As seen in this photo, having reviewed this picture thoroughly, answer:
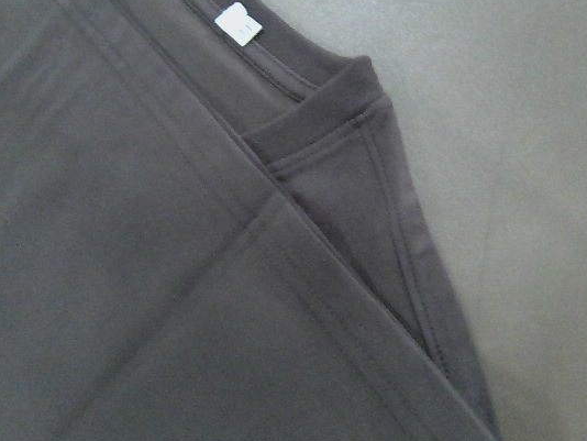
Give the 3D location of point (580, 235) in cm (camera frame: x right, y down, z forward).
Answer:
(9.7, 0.5, 17.0)

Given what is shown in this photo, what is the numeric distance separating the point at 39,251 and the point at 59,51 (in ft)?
0.31

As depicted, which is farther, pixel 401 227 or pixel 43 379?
pixel 43 379

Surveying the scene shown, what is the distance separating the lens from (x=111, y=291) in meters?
0.21

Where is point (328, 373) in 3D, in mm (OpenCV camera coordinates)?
(12, 54, 183)

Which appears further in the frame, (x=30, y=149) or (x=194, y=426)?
(x=30, y=149)

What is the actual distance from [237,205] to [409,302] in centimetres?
7.5

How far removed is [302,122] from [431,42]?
59 mm

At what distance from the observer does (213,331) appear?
19.7 cm

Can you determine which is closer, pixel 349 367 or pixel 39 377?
pixel 349 367

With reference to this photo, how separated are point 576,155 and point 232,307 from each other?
135 millimetres

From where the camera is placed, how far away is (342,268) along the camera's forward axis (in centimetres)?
18.6

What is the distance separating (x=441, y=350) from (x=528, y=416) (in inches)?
1.30

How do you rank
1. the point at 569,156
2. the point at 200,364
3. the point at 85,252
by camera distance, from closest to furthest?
the point at 569,156, the point at 200,364, the point at 85,252

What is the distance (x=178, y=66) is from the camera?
21.9 cm

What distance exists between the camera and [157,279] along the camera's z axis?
0.679ft

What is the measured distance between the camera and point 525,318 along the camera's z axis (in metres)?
0.17

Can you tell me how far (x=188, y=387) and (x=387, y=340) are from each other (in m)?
0.08

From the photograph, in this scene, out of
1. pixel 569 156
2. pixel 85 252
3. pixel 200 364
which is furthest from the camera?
pixel 85 252

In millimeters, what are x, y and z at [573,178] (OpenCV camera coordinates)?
(96, -14, 174)

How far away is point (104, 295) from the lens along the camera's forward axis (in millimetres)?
213

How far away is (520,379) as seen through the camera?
16.8cm

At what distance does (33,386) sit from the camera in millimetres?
215
